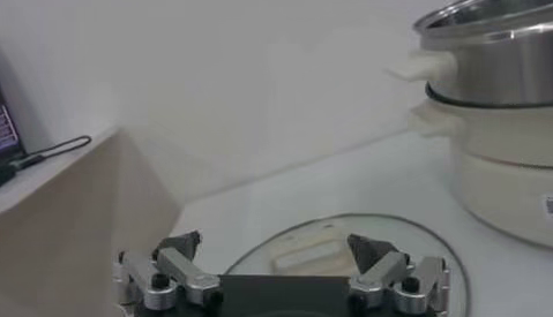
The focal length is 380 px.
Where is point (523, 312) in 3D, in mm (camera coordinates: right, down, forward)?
(196, 123, 312)

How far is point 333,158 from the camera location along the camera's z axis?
71.6 cm

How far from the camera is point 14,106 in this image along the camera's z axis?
2.409 feet

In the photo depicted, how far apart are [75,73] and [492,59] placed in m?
0.69

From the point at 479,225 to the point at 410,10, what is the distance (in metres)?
0.39

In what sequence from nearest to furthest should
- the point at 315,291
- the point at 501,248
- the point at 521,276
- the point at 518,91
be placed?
1. the point at 315,291
2. the point at 518,91
3. the point at 521,276
4. the point at 501,248

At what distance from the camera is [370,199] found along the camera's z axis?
1.788ft

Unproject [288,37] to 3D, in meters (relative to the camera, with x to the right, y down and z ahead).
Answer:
(0.020, -0.214, 0.667)

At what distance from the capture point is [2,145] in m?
0.72

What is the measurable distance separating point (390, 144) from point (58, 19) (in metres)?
0.65

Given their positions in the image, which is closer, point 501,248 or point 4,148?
point 501,248

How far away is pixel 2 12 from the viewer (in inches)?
26.53

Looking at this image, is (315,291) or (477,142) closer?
(315,291)

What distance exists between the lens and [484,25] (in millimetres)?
308

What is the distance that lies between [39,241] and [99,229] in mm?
149

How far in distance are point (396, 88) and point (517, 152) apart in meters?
0.38

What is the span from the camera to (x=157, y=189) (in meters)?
0.78

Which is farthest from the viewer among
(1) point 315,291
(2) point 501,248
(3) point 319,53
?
(3) point 319,53

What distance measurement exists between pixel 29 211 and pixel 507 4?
93.8 centimetres

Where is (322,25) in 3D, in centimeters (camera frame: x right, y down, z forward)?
(8.0, -23.1, 65.8)

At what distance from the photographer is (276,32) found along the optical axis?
2.185 feet

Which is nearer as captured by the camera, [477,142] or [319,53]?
[477,142]

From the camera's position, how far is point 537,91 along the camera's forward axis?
0.974ft
